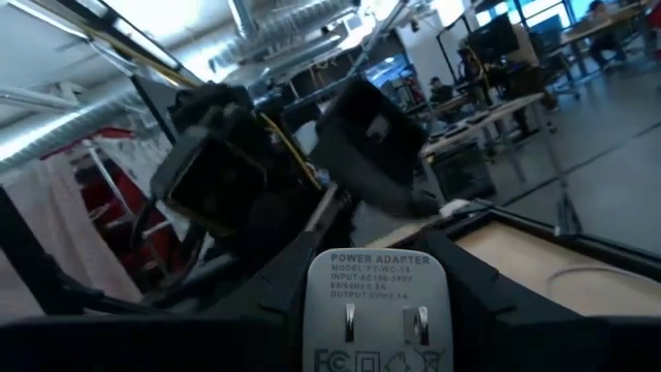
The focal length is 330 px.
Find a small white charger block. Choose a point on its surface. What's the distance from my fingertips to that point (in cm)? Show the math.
Where the fingertips would meet: pixel (366, 243), depth ~ 10.9 cm
Small white charger block: pixel (377, 318), depth ~ 6.9 cm
Forward = object depth - fingertip depth = 6.9 - 10.9 = -4.0 cm
Right of the fingertips ~ -0.2 cm
Down from the fingertips ~ 0.9 cm
Total distance = sqrt(forward**2 + right**2 + down**2) = sqrt((-4.0)**2 + (-0.2)**2 + 0.9**2) = 4.1 cm
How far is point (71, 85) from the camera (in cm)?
366.5
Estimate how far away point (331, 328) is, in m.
0.069
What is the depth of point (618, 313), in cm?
30.6
